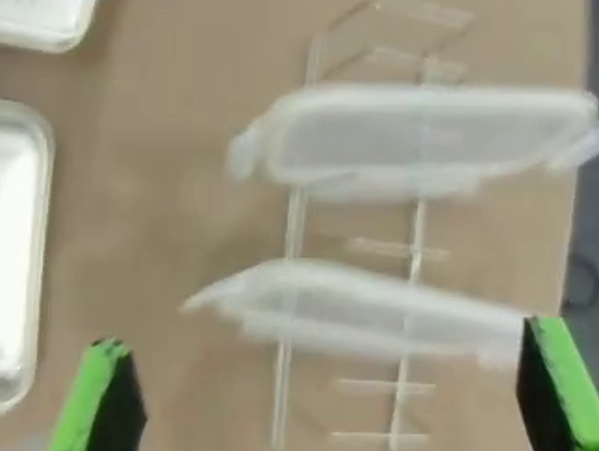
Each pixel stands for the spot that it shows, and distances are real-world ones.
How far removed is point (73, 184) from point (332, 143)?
182mm

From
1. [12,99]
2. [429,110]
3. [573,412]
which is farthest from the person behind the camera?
[12,99]

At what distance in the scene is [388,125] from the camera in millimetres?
355

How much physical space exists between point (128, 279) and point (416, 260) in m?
0.200

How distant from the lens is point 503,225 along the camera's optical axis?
1.607 ft

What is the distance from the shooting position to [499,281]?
1.594ft

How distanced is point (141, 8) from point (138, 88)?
59 millimetres

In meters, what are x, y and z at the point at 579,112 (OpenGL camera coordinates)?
(0.158, 0.064, -0.355)

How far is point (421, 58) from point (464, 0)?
6.5cm

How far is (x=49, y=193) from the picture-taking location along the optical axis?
43.2 cm

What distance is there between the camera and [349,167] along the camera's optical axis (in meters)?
0.418

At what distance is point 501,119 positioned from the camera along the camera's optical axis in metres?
0.354

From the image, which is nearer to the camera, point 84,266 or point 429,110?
point 429,110

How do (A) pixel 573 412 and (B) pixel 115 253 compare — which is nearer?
(A) pixel 573 412

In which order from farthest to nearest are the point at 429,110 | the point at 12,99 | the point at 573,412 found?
1. the point at 12,99
2. the point at 429,110
3. the point at 573,412

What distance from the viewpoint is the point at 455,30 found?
492 millimetres

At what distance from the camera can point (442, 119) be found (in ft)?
1.156

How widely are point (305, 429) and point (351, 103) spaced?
0.778 feet

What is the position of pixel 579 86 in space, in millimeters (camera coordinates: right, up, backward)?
(228, 113, -509)

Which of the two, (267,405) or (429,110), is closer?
(429,110)

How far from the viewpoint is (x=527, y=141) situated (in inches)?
15.15

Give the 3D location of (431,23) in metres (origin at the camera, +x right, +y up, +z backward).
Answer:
(0.099, 0.154, -0.489)

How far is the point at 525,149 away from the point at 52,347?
1.088 feet
